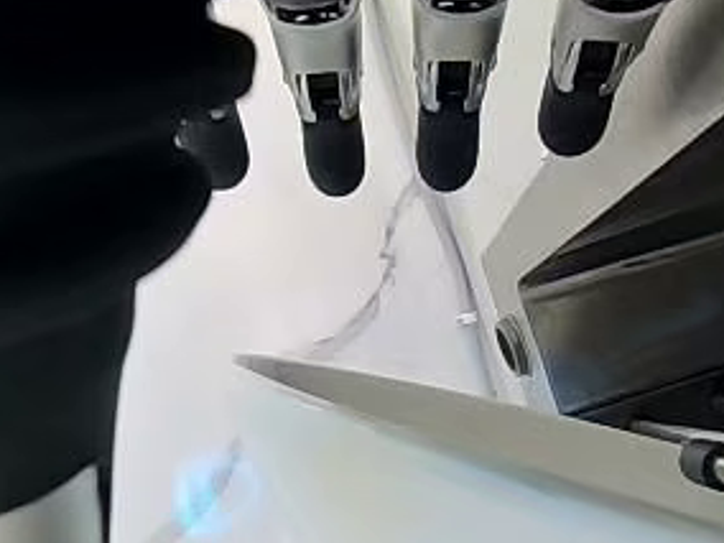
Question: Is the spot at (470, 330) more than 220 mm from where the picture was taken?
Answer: Yes

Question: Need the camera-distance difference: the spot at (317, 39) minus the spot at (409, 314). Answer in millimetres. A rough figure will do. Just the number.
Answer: -380

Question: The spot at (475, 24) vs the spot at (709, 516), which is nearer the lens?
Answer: spot at (709, 516)

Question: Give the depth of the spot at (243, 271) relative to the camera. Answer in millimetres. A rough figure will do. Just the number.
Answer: 519

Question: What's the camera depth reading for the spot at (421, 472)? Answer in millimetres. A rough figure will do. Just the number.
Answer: 129

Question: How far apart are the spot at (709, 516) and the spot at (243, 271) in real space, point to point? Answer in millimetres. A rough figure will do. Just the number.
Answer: 429

